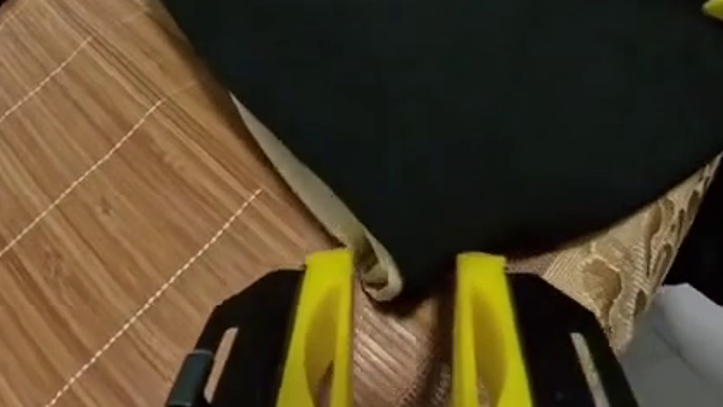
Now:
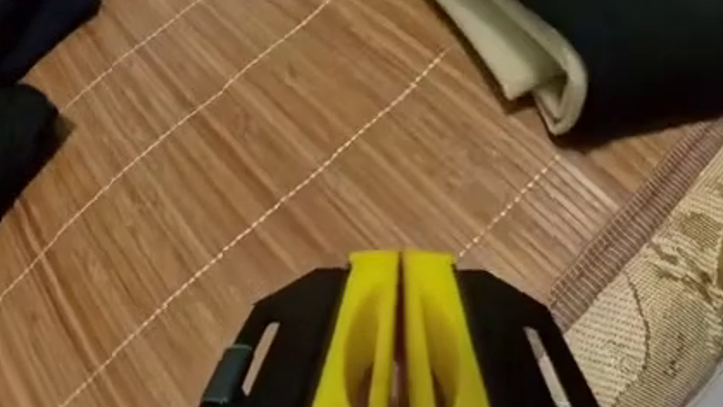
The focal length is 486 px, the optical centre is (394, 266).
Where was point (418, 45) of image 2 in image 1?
[232, 180]
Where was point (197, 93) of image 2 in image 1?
[8, 226]
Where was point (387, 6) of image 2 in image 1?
[201, 128]
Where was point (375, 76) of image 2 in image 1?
[187, 215]
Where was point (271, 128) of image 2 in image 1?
[82, 273]
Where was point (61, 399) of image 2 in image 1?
out of view
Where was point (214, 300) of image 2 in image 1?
out of view
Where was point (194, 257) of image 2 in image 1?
out of view
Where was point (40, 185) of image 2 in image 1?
out of view
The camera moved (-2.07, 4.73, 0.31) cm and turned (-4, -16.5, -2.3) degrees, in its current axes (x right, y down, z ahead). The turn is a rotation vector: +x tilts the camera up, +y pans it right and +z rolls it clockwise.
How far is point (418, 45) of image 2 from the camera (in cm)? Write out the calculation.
Match in image 1: (232, 180)
Lens distortion: too large to triangulate
Estimated depth ~ 21.6 cm
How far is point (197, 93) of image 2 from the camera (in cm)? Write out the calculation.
Match in image 1: (8, 226)
Lens distortion: too large to triangulate
Estimated depth ~ 22.2 cm
